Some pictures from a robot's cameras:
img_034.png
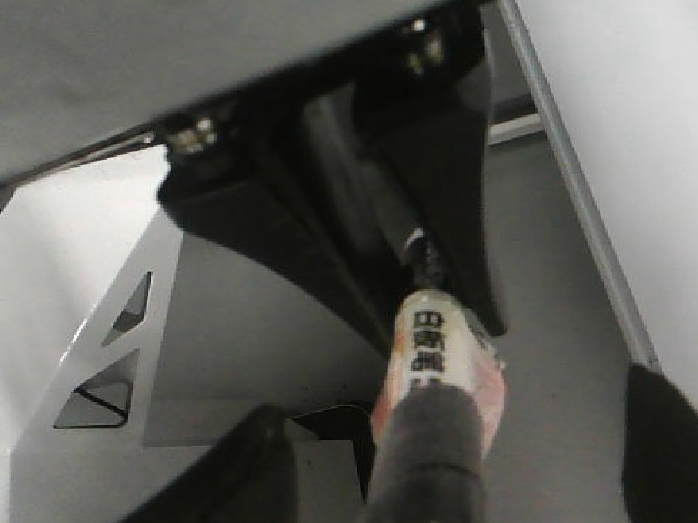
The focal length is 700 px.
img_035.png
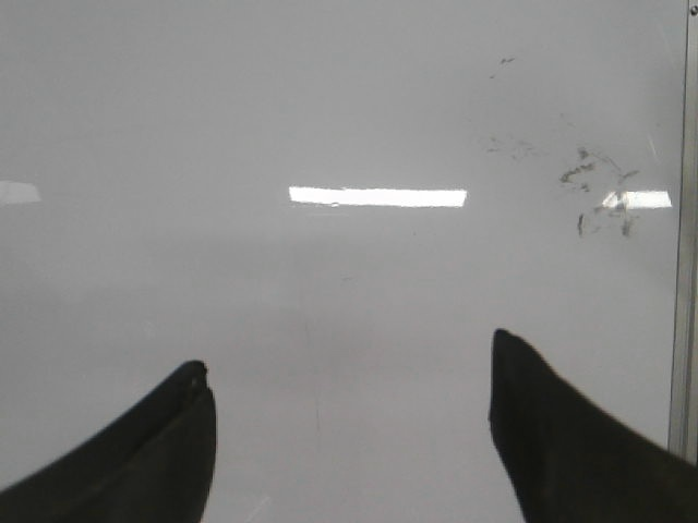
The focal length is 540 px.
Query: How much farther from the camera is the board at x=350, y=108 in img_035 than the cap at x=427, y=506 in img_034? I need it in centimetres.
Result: 25.6
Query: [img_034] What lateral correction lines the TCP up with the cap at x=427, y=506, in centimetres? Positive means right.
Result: -0.6
